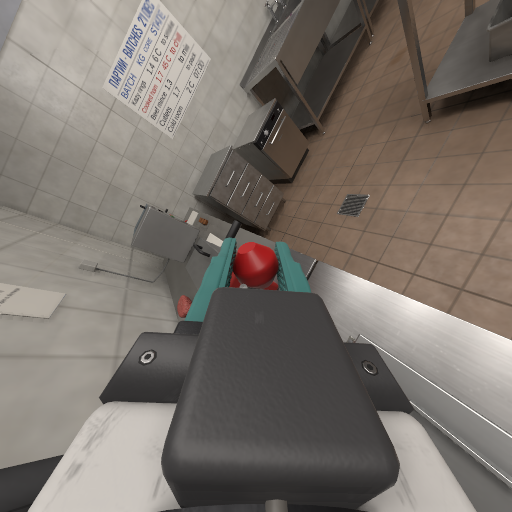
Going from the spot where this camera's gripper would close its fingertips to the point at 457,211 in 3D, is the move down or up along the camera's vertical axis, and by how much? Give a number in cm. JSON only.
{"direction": "up", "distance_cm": 24.7}

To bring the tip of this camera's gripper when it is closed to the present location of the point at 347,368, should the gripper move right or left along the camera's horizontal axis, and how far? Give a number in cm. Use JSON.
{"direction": "right", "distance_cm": 1.7}

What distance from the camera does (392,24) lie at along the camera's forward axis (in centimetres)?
194.3

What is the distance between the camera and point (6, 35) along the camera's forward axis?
48.82 inches

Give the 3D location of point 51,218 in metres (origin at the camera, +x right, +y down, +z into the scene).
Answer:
(-1.840, -0.337, 1.615)

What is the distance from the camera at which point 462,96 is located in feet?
3.980

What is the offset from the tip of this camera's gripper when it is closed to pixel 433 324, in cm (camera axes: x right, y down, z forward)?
(31.7, 13.0, 15.2)

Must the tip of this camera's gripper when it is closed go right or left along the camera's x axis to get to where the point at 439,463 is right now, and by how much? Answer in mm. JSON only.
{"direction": "right", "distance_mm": 39}

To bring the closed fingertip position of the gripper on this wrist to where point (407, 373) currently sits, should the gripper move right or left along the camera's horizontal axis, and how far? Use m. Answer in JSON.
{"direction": "right", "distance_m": 0.261}

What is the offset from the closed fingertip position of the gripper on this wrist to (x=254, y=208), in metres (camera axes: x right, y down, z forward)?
(-0.016, -0.516, 1.809)

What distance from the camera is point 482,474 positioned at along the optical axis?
9.02 inches

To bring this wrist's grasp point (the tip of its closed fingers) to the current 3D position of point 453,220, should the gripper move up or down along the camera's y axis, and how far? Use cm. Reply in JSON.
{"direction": "up", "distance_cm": 19.6}

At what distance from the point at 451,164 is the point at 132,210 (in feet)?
8.695

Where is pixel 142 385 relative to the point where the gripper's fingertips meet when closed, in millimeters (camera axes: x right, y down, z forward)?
(-29, 41, -122)

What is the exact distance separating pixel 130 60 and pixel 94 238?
1.613 meters

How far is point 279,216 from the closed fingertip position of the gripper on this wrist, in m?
2.127

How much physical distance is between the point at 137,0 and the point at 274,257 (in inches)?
106.17

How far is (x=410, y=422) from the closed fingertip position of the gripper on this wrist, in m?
0.139

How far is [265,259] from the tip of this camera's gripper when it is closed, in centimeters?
4.3

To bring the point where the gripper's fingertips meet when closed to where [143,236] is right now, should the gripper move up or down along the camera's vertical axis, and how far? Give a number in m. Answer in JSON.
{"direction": "up", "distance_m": 0.128}
